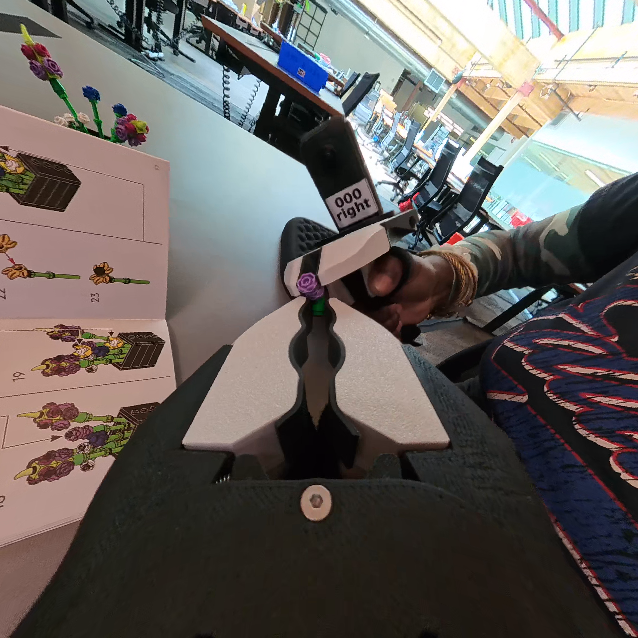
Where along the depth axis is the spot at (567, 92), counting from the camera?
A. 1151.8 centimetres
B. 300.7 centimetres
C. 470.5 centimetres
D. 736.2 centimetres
C. 470.5 centimetres
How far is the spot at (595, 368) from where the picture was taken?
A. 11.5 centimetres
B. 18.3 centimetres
B. 18.3 centimetres
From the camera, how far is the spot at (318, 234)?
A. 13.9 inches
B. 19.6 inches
A. 13.9 inches
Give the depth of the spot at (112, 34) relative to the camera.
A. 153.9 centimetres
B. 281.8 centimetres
B. 281.8 centimetres
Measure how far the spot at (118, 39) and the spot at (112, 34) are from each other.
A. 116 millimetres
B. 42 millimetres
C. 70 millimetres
A. 116 millimetres
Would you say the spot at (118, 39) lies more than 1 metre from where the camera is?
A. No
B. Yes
B. Yes
